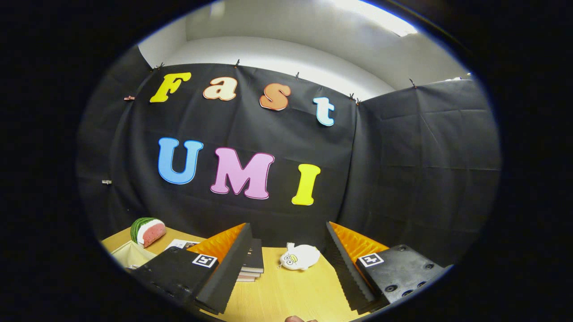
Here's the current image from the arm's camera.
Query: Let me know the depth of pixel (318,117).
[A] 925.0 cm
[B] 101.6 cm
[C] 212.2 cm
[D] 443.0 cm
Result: B
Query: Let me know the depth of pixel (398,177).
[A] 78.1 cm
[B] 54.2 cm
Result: A
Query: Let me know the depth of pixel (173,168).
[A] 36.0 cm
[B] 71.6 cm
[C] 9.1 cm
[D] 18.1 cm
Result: B
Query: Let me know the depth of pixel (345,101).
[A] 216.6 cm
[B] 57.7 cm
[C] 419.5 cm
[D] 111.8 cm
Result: D
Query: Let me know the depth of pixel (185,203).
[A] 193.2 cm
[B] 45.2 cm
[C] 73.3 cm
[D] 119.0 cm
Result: C
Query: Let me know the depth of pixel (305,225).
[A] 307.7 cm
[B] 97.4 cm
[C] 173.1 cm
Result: B
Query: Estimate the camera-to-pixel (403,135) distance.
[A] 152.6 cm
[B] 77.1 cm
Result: B
